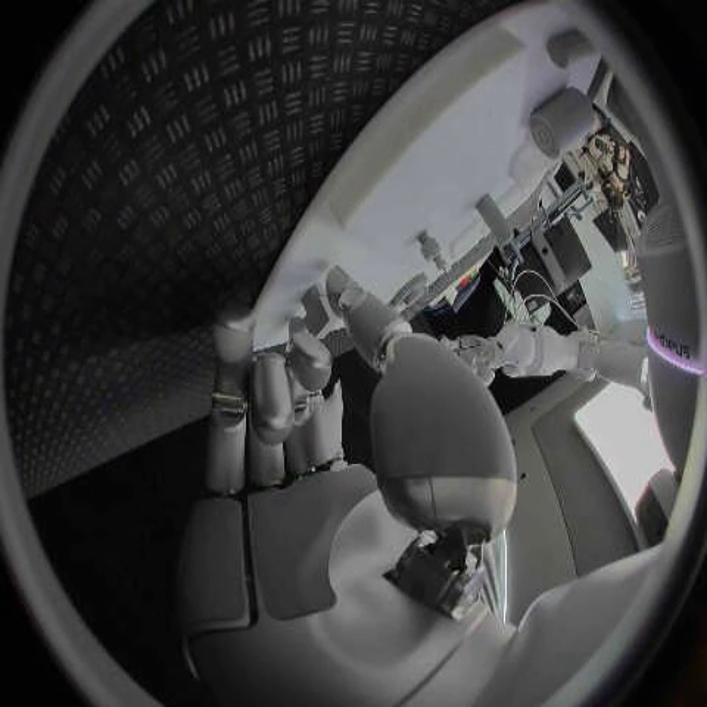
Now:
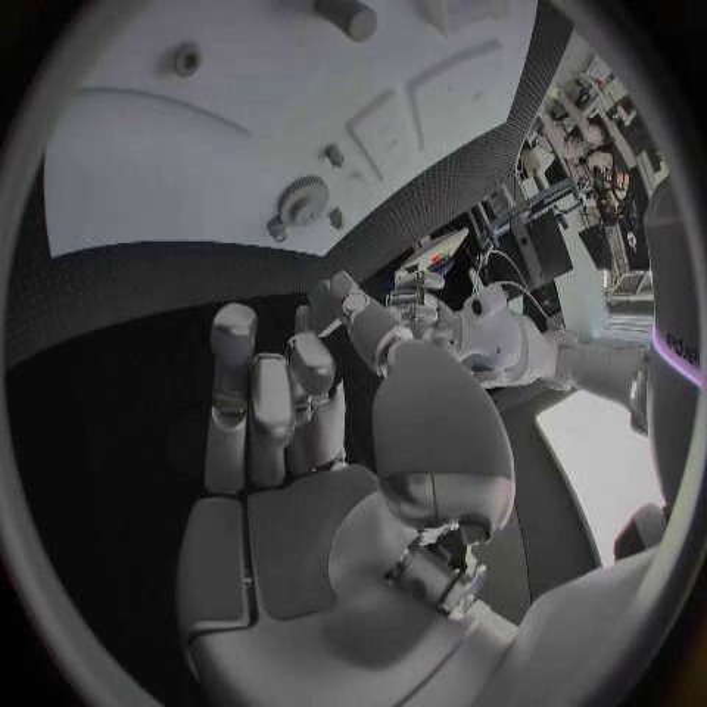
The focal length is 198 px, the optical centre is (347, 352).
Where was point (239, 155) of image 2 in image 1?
[395, 274]
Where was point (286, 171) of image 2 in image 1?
[410, 275]
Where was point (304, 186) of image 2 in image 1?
[418, 283]
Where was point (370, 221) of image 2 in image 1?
[434, 282]
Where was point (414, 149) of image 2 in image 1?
[477, 236]
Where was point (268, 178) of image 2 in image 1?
[400, 282]
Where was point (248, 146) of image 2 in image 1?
[402, 269]
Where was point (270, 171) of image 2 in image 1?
[403, 278]
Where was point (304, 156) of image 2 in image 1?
[422, 265]
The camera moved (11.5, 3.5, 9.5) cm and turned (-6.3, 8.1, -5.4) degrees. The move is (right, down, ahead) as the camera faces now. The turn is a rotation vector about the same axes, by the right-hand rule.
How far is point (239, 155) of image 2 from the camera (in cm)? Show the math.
In image 1: (395, 274)
Lens distortion: too large to triangulate
Depth: about 11.0 cm
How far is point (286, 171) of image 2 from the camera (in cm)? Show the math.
In image 1: (410, 275)
Lens distortion: too large to triangulate
Depth: about 15.2 cm
